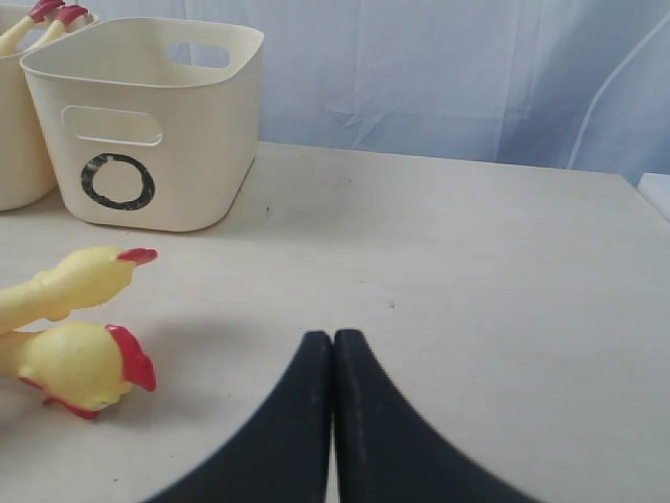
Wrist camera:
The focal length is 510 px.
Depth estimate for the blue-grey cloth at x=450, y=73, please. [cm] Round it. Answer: 74cm
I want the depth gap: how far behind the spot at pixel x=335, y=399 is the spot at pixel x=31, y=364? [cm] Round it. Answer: 21cm
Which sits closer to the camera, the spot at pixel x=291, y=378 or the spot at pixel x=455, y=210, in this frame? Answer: the spot at pixel x=291, y=378
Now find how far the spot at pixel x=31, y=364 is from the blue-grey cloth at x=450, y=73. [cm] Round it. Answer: 63cm
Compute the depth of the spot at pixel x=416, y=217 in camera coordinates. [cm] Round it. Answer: 55cm
